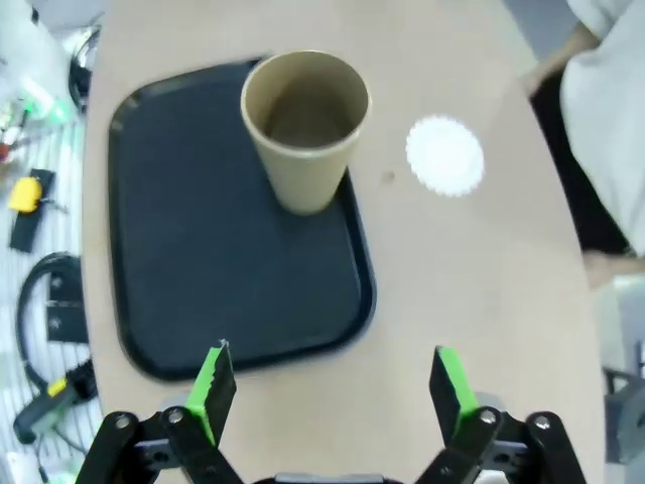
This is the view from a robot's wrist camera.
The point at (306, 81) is 5.0 inches above the tabletop.
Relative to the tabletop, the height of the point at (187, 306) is 0.0 inches.
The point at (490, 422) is 10.6 inches above the tabletop.
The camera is 14.1 inches above the tabletop.
